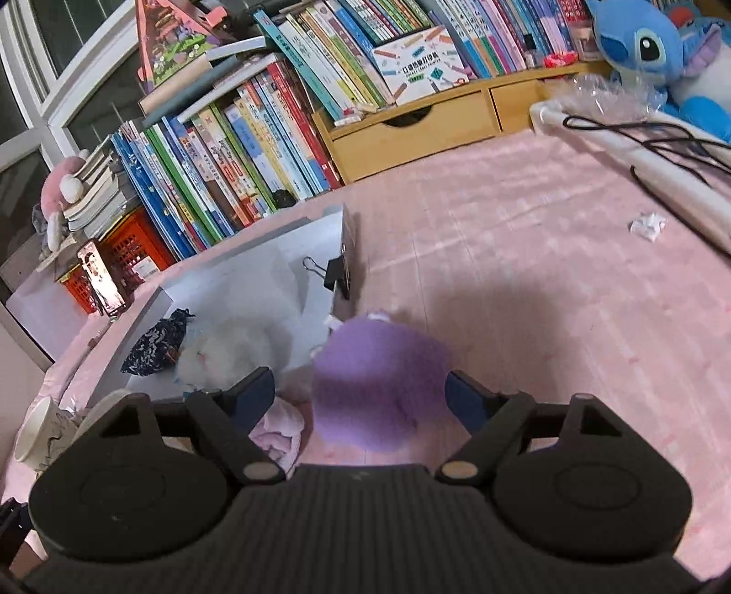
From where this photo was taken, how far away is the surface at (141,273) (cm)?
Answer: approximately 60 centimetres
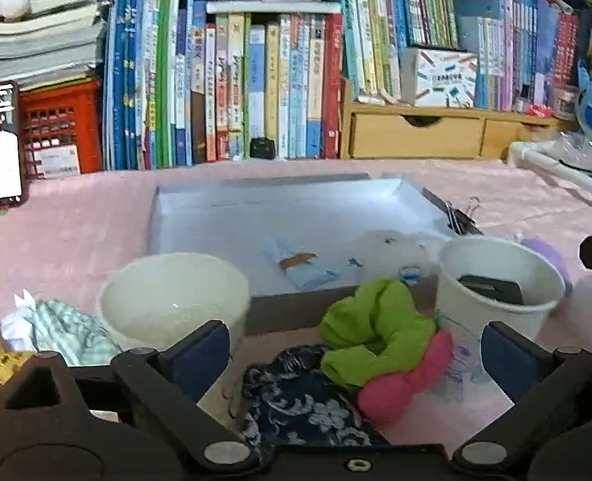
From where this photo was taken, how far away is the surface at (300,222) (cm)?
Answer: approximately 47 centimetres
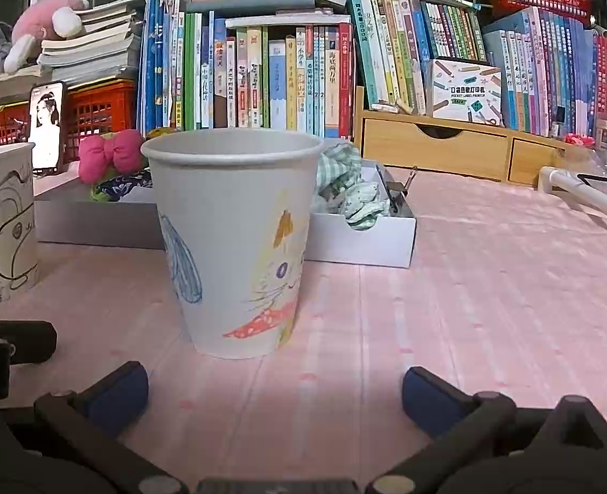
From where this photo was taken, how far away is the surface at (375,230) (cm)?
Answer: approximately 26 centimetres
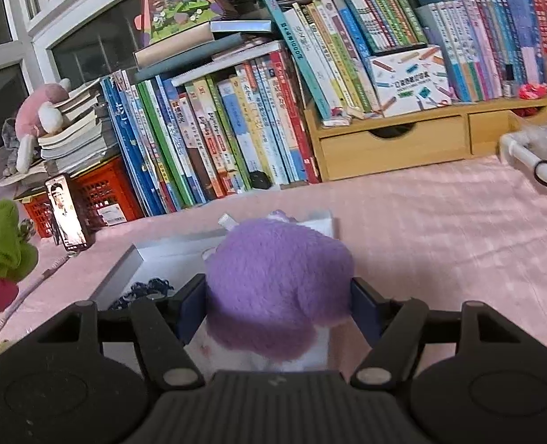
From where this photo was taken, how far away is the surface at (147,253) (cm)?
Answer: approximately 48 centimetres
